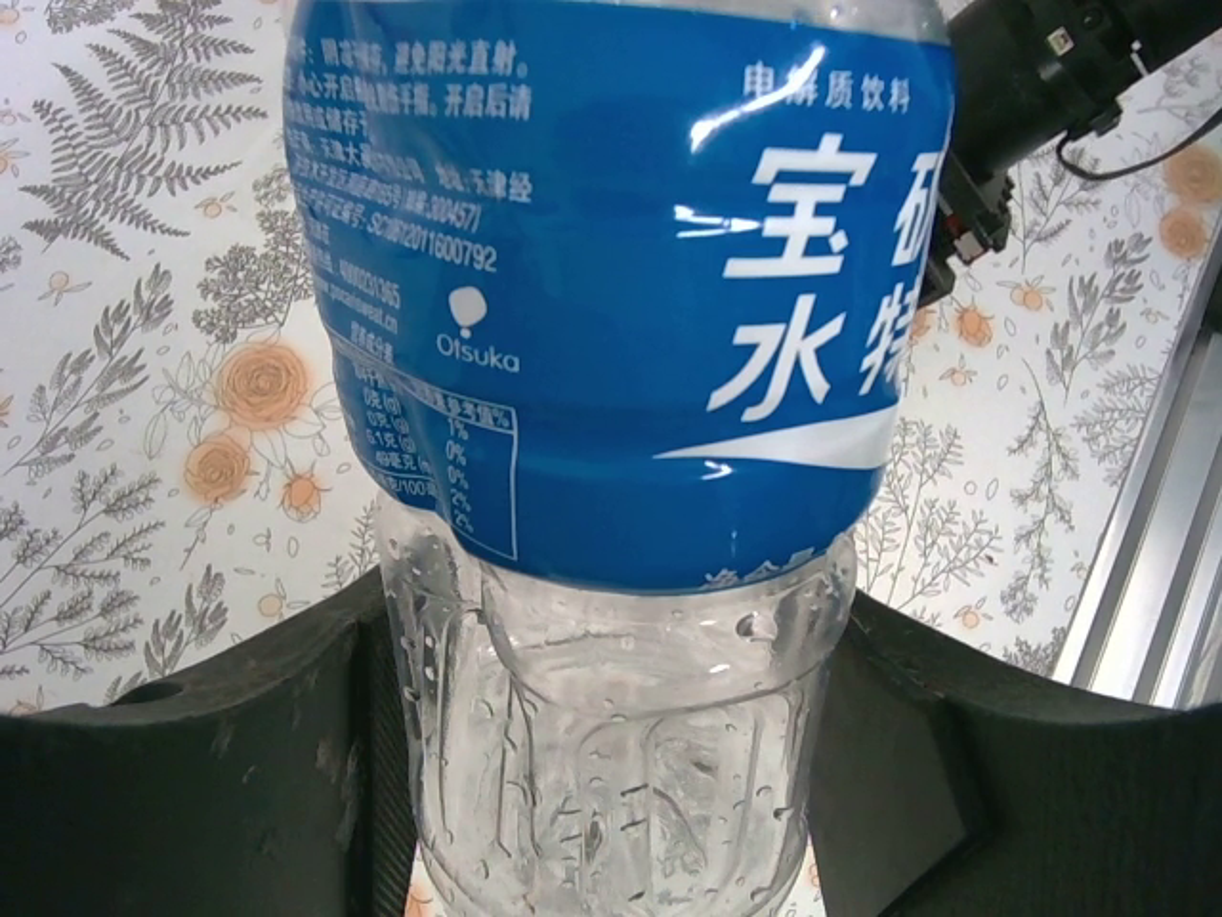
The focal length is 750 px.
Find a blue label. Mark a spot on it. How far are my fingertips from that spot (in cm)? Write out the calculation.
Where the fingertips would meet: pixel (610, 554), depth ≈ 14.9 cm
Blue label: pixel (617, 237), depth ≈ 5.3 cm
Ahead = object depth - fingertip depth = 5.3 - 14.9 = -9.6 cm
Right of the fingertips ≈ 0.0 cm
Down from the fingertips ≈ -3.5 cm
Straight-line distance = sqrt(ahead^2 + right^2 + down^2) = sqrt((-9.6)^2 + 0.0^2 + (-3.5)^2) = 10.2 cm
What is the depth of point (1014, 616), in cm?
34.8
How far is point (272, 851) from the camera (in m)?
0.074
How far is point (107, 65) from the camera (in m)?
0.362
